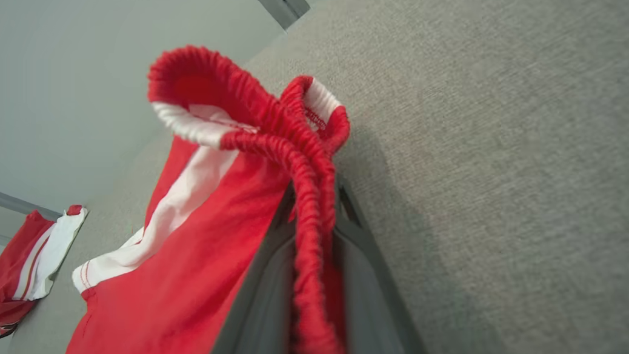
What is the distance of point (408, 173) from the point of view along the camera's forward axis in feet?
0.45

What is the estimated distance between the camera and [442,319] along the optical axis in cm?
10.9

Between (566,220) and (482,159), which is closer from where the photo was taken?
(566,220)

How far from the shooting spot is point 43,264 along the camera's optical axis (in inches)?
15.88

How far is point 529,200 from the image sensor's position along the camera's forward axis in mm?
108

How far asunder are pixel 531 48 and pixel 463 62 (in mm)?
28

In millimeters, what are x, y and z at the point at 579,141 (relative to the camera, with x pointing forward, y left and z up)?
(106, -95, 13)

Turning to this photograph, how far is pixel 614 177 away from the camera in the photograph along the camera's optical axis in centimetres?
9.7

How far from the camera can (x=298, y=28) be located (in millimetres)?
280

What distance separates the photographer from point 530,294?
9.8 cm

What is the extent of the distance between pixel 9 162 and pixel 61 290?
60.5 cm

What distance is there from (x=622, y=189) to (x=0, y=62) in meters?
0.85

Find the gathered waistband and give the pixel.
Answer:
(307, 185)

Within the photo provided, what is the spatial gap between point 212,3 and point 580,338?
624 millimetres

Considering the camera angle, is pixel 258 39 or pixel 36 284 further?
pixel 258 39

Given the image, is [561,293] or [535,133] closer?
[561,293]

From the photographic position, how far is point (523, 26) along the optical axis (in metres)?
0.14

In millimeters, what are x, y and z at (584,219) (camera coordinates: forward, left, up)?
(97, -88, -14)
